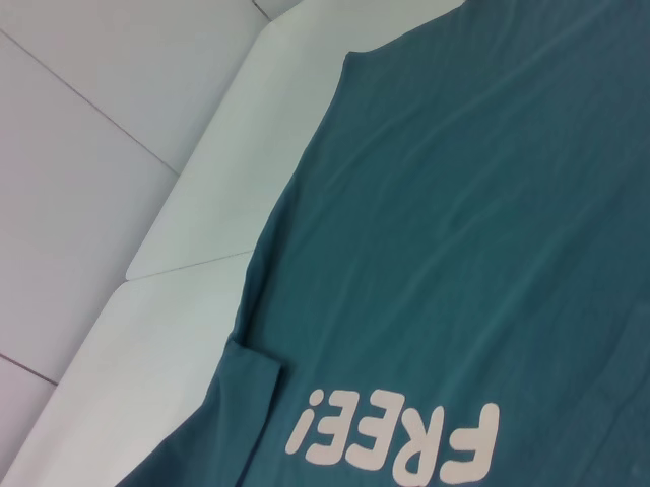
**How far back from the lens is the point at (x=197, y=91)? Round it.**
44 in

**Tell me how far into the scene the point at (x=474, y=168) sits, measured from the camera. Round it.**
20 in

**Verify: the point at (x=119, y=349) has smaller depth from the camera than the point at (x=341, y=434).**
No

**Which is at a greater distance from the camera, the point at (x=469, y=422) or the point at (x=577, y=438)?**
The point at (x=469, y=422)

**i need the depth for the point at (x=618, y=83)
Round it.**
18 in

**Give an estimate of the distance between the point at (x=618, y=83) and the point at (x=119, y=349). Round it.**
25 in

